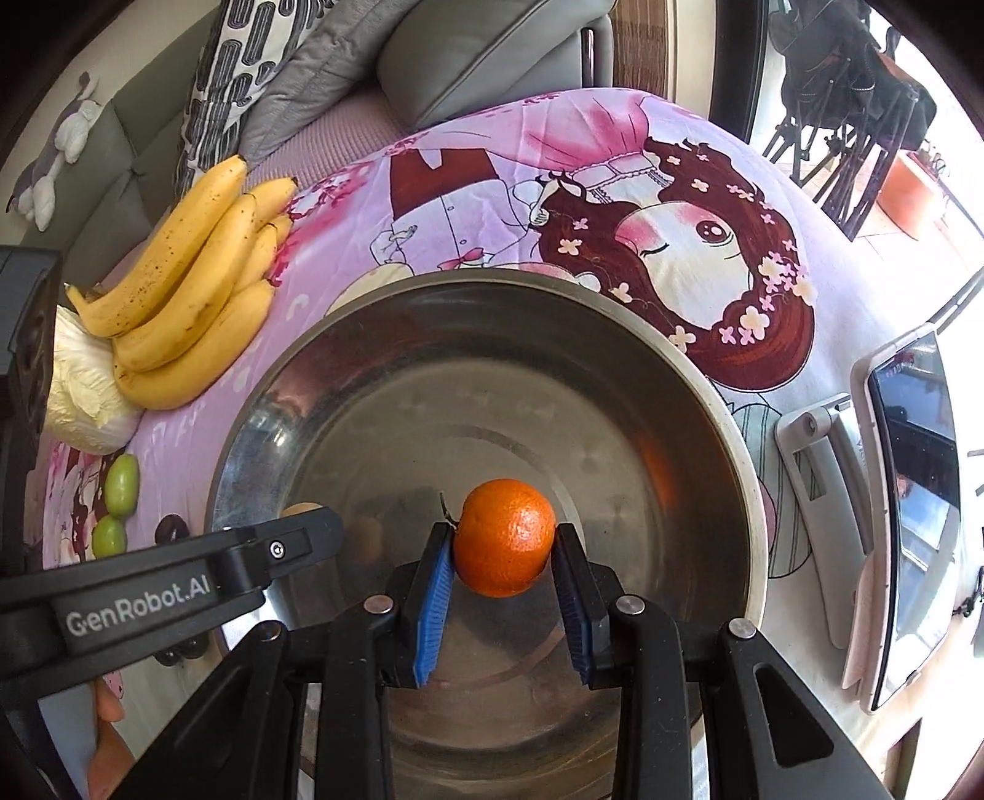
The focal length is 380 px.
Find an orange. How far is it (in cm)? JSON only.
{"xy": [503, 537], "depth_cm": 10.4}
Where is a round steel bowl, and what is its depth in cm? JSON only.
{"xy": [438, 384], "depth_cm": 17.6}
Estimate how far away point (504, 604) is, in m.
0.142
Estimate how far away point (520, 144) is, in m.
0.237
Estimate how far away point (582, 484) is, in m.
0.150
